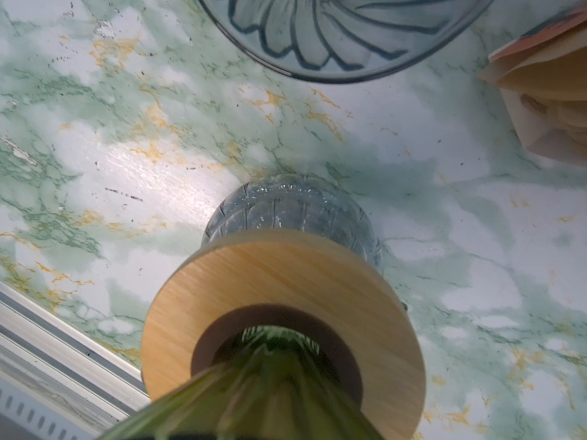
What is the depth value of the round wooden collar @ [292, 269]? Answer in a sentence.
The distance from the camera to the round wooden collar @ [292, 269] is 0.101 meters.
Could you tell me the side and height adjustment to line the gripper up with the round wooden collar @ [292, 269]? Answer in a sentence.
The alignment correction needed for the round wooden collar @ [292, 269] in the gripper's frame is 0.007 meters right and 0.028 meters up.
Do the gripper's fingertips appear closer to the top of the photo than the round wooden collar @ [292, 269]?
No.
